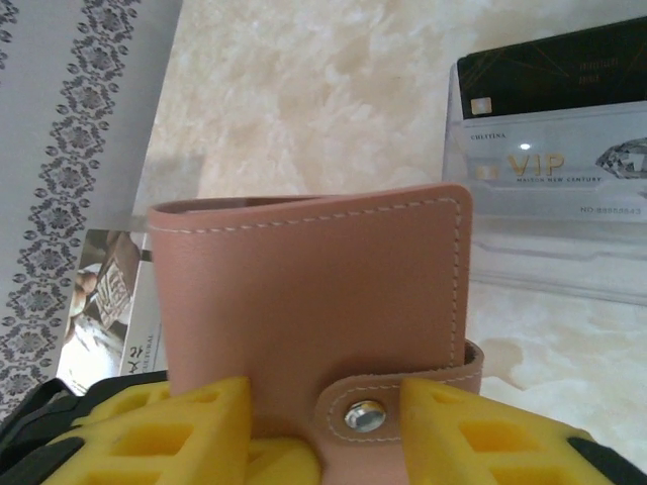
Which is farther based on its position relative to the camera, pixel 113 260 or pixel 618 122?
pixel 113 260

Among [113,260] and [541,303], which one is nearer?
[541,303]

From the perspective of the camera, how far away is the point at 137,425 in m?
0.069

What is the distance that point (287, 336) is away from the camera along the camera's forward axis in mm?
88

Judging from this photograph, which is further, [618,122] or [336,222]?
[618,122]

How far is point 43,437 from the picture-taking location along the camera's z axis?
4.48 inches

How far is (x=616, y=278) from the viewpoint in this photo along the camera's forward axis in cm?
21.2

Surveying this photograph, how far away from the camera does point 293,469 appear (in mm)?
93

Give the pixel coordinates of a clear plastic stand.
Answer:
[556, 243]

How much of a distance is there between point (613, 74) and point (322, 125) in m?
0.231

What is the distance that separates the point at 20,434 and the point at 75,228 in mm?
540

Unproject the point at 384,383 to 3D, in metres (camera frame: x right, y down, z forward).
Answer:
(0.014, 0.031, 0.090)

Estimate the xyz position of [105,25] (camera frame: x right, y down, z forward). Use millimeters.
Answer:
(-318, -323, 574)

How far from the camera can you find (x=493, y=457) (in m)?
0.059

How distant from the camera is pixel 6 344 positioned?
52.9 cm

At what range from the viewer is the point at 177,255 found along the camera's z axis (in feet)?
0.269

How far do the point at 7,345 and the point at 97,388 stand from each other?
0.538 metres

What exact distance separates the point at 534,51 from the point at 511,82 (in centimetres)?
1.7
